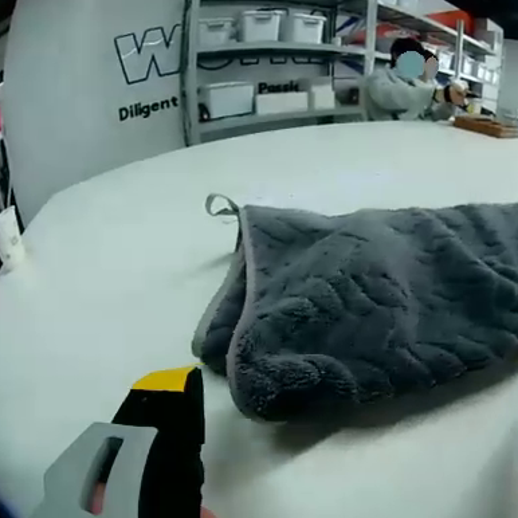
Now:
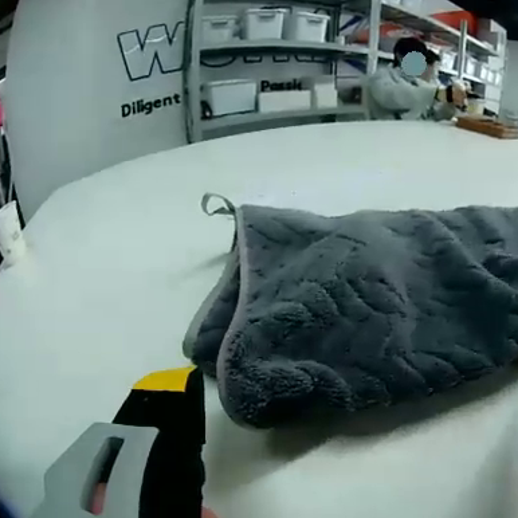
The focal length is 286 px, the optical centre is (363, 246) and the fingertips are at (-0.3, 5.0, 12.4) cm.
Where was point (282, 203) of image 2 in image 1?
[283, 204]
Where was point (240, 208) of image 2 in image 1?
[244, 208]
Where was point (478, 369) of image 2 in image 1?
[481, 360]
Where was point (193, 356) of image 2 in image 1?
[202, 354]
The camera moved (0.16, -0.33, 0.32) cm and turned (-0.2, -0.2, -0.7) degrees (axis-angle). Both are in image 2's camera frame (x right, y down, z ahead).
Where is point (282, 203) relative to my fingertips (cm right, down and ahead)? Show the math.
In image 1: (283, 204)
Lens distortion: small
Corrected for the turn = (283, 204) rotated by (0.2, 0.2, 0.7) degrees = (285, 202)
Parallax in x = 285 − 282 = 3 px, too small to triangulate
Depth ≈ 34.9 cm
Right of the camera ≈ -10.3 cm
Down from the camera ≈ -5.5 cm
From the fingertips = (right, down, depth) − fingertips = (-10.3, -5.5, 34.9) − (-0.3, 5.0, 12.4) = (-10.0, -10.5, 22.5) cm
If I closed now, would that point be between the fingertips? no
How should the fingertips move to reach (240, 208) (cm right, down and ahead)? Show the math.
In image 1: (244, 208)
Lens distortion: small
Corrected for the turn = (244, 208) rotated by (0.2, 0.2, 0.7) degrees = (246, 206)
Parallax in x = 246 − 240 = 6 px, too small to triangulate
Depth ≈ 21.9 cm
Right of the camera ≈ -10.1 cm
Down from the camera ≈ -3.2 cm
From the fingertips = (right, down, depth) − fingertips = (-10.1, -3.2, 21.9) − (-0.3, 5.0, 12.4) = (-9.8, -8.2, 9.5) cm
If I closed now, would that point be between the fingertips? no
